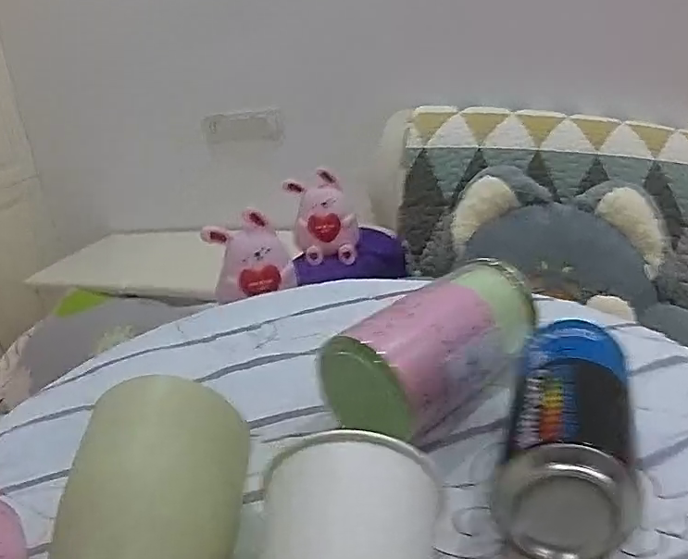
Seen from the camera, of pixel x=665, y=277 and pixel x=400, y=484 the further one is pixel x=665, y=277.
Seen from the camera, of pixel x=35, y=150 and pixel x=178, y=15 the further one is pixel x=35, y=150.
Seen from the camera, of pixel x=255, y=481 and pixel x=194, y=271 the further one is pixel x=194, y=271.
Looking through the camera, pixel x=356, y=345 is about 27 cm away.
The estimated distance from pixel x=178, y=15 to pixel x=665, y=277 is 125 cm.
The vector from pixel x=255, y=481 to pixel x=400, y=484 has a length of 11 cm.
